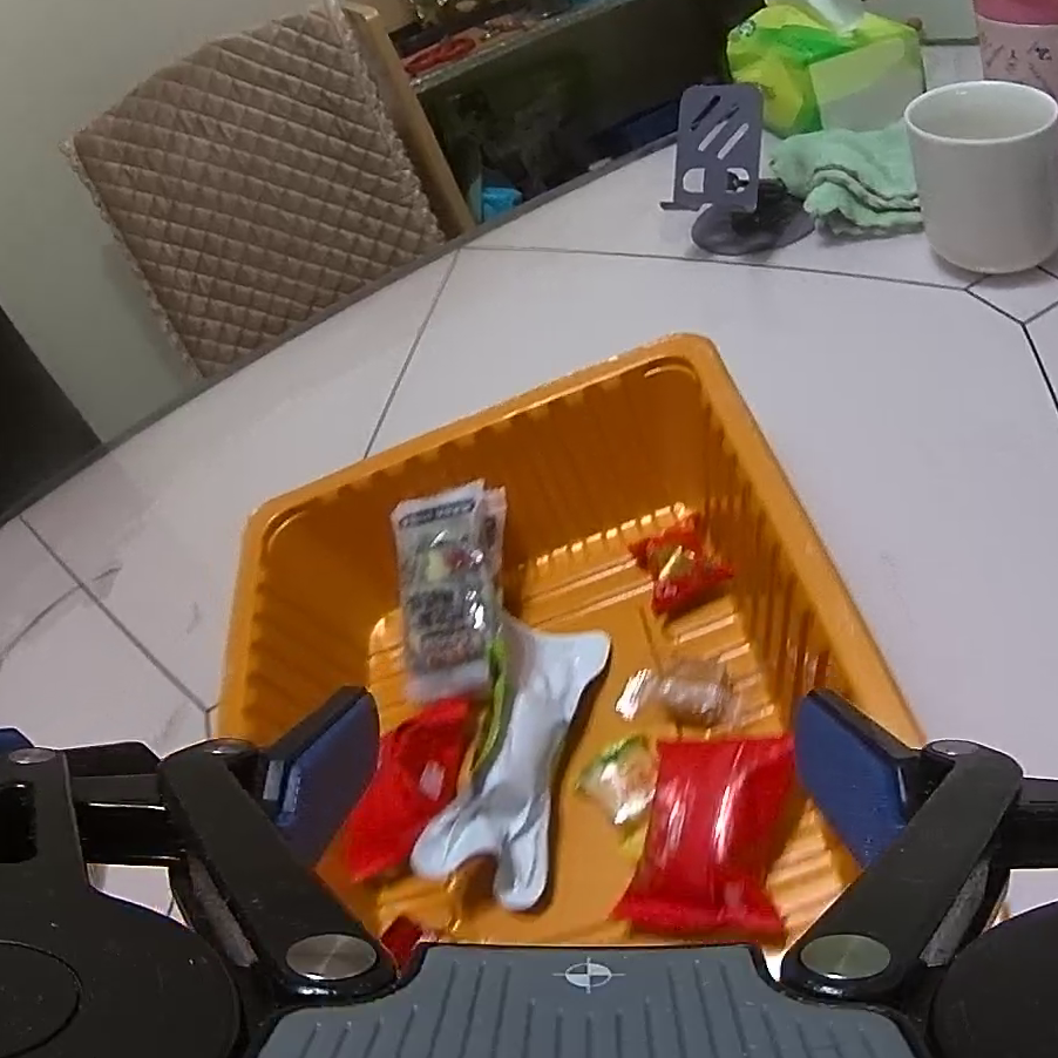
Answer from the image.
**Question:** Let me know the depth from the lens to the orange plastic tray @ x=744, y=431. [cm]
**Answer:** 30.4 cm

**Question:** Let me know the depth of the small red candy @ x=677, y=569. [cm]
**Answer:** 33.7 cm

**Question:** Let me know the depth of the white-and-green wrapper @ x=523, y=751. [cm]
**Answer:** 29.0 cm

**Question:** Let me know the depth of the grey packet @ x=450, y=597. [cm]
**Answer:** 33.6 cm

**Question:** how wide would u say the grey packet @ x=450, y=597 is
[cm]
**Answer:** 4.2 cm

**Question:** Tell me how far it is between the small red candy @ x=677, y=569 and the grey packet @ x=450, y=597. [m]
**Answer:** 0.088 m

